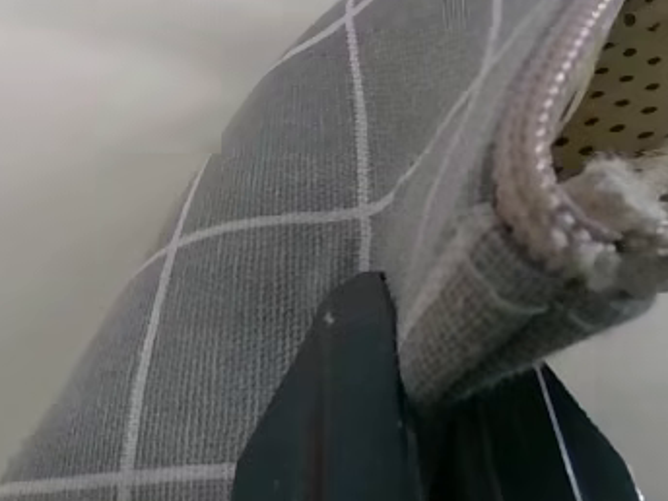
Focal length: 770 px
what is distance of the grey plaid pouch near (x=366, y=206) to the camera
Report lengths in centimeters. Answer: 11.2
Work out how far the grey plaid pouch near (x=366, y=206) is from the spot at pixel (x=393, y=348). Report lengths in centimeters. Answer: 4.5
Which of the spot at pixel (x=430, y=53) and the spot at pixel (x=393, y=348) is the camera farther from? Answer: spot at pixel (x=430, y=53)
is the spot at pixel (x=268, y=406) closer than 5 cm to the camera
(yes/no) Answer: no
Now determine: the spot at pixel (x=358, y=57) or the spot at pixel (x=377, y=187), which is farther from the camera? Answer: spot at pixel (x=358, y=57)
